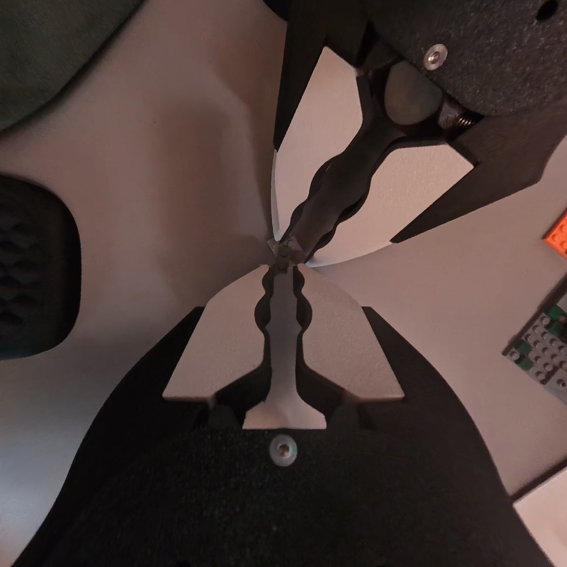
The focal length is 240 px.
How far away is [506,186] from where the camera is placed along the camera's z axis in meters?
0.082

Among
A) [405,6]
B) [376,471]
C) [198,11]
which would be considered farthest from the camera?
[198,11]

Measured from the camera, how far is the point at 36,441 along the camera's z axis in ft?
0.598

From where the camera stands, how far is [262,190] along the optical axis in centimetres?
16.8

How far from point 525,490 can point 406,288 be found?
0.181 metres

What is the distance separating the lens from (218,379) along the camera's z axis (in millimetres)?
68

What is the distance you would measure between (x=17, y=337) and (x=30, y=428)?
0.080m

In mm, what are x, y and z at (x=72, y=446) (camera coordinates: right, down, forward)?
(-162, 125, 182)

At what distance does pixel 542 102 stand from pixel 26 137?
0.905ft

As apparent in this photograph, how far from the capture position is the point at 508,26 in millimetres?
61

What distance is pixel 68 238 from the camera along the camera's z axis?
0.538 ft

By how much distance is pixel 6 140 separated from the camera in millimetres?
167

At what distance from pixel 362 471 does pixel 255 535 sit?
2.2 centimetres

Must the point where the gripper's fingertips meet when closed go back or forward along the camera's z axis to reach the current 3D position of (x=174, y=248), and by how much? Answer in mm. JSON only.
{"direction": "forward", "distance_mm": 28}

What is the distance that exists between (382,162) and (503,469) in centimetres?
24.4

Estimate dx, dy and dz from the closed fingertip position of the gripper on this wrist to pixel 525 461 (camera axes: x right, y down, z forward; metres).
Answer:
(0.182, 0.143, 0.035)

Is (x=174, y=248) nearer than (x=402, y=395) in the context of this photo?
No

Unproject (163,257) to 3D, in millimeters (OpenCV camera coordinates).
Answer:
(-87, -19, 172)

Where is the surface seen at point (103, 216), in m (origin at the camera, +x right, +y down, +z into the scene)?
(-0.129, -0.048, 0.170)

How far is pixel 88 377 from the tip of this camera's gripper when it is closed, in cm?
17.0

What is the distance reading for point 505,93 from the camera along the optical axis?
6.7 centimetres

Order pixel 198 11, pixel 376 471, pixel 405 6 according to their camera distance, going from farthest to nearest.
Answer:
pixel 198 11
pixel 405 6
pixel 376 471

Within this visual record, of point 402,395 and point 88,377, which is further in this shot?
point 88,377

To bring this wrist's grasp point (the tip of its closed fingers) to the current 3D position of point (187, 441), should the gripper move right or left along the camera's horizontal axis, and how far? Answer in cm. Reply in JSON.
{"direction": "left", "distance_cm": 2.1}

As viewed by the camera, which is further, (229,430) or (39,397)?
(39,397)

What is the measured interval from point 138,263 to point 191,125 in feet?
0.341

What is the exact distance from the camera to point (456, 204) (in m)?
0.091
